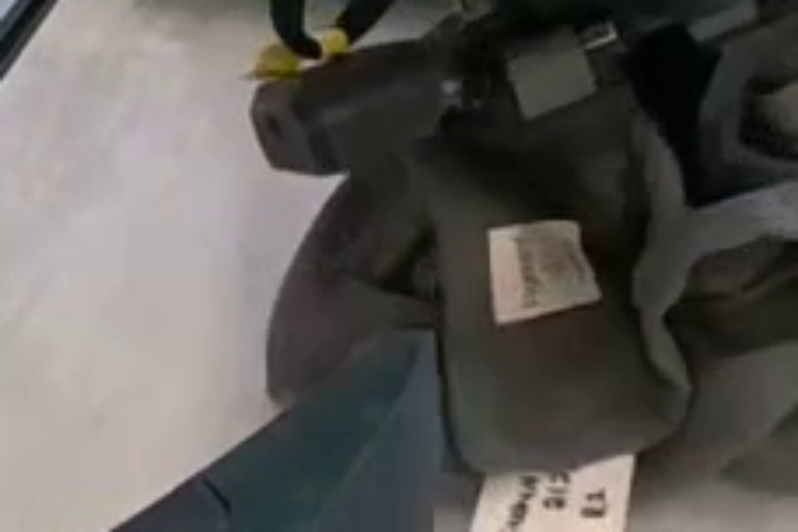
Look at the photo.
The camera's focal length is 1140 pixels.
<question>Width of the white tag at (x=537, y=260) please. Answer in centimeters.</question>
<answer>about 2.2 centimeters</answer>
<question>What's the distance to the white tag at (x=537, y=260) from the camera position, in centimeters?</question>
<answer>about 26.9 centimeters</answer>
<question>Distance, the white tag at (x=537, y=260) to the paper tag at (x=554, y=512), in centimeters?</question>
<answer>about 6.0 centimeters</answer>
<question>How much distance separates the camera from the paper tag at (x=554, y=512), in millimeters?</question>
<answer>about 271 millimeters</answer>
